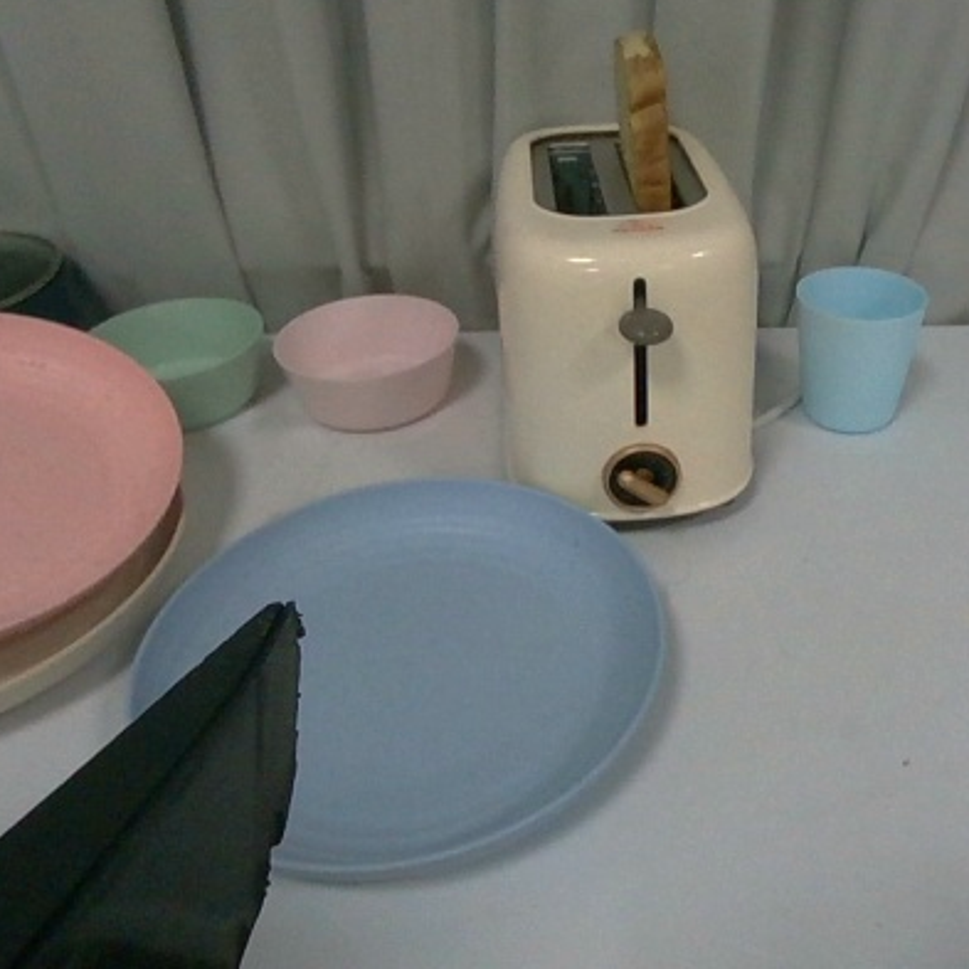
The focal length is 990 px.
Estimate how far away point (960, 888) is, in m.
0.35
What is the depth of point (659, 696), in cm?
42.6
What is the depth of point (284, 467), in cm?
58.9
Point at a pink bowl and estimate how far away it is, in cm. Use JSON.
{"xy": [390, 376], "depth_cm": 59.5}
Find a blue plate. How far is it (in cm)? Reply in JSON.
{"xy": [484, 649], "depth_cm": 44.7}
